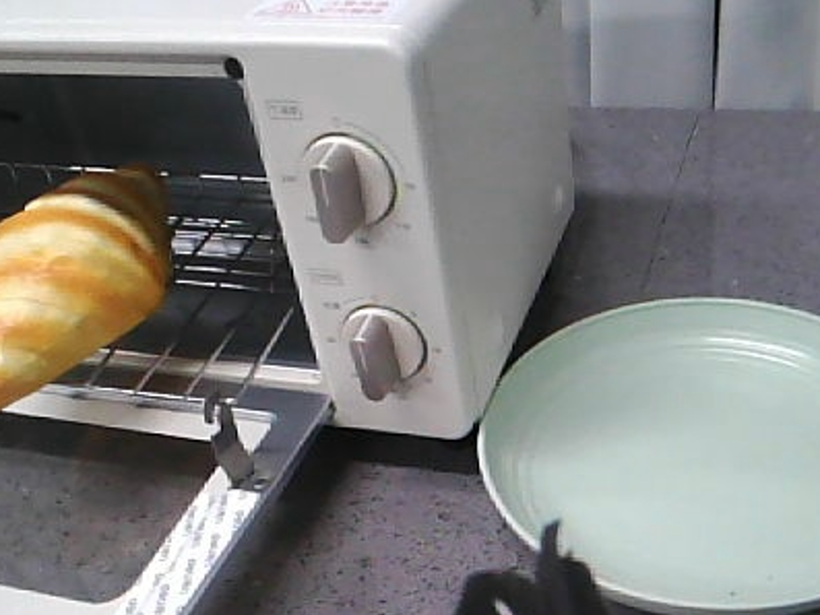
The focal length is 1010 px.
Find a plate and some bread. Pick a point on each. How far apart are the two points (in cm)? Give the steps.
Plate: at (732, 455), depth ≈ 45.2 cm
Bread: at (71, 269), depth ≈ 41.5 cm
Offset across the image ≈ 28.7 cm
Depth offset = 45.2 − 41.5 = 3.7 cm
Straight-line distance = √(offset across the image² + depth offset²) = √(28.7² + 3.7²) = 28.9 cm
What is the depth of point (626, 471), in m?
0.45
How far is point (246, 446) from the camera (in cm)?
43.2
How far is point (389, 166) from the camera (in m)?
0.36
